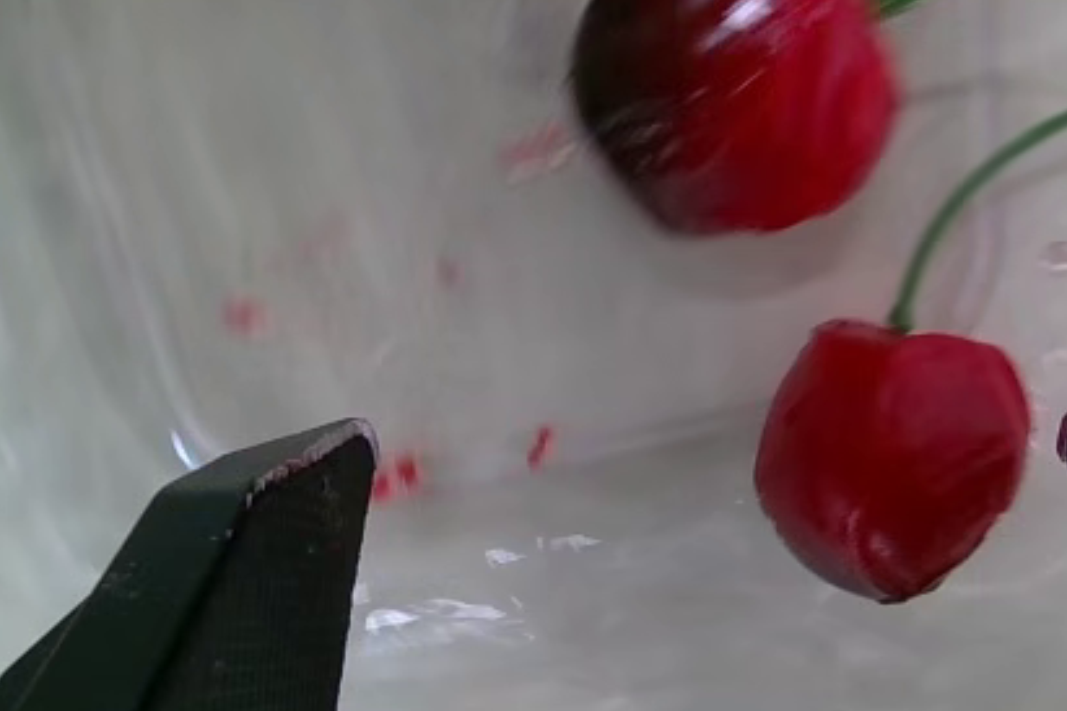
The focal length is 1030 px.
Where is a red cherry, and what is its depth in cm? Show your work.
Pixel: (738, 94)
Opposite edges: (586, 125), (876, 28)
Span in the image = sqrt((876 - 586)^2 + (125 - 28)^2) = 306 px
Actual span ≈ 3.1 cm
Distance from the camera = focal length * actual span / span in the image = 1030 * 3.1 / 306 = 10.4 cm
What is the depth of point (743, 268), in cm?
11.6
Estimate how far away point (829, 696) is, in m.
0.133
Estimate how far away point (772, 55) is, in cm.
9.7
